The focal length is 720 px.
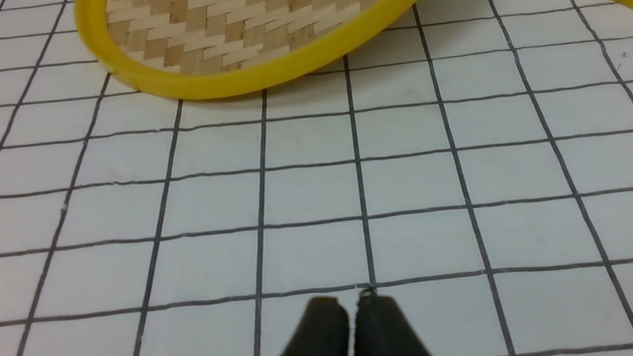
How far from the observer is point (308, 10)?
42.5 cm

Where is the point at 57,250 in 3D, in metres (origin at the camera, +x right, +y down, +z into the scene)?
(-0.117, 0.033, 0.332)

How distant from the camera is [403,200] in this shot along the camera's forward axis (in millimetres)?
331

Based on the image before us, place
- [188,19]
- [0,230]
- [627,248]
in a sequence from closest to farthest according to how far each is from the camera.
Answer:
[627,248], [0,230], [188,19]

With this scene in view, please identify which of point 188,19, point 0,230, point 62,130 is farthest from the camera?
point 188,19

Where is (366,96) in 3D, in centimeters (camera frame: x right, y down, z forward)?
(2.8, -4.5, 39.3)

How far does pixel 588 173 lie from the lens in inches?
13.04

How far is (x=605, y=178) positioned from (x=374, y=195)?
105 millimetres

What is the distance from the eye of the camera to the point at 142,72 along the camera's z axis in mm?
410

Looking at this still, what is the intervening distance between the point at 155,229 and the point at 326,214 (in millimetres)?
79

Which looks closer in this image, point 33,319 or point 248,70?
point 33,319

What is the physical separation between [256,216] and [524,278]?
0.122 metres

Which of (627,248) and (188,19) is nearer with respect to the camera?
(627,248)

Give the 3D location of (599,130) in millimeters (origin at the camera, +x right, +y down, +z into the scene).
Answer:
(139, -23, 352)

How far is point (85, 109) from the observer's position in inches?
16.20

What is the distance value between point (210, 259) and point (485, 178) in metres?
0.132

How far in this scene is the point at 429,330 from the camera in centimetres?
27.8

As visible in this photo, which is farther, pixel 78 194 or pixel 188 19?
pixel 188 19

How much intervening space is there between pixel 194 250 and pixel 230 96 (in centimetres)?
10.1

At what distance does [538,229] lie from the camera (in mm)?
309

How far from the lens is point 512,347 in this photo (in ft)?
0.883

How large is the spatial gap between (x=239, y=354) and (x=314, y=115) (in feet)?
0.486

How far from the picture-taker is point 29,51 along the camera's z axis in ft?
1.522
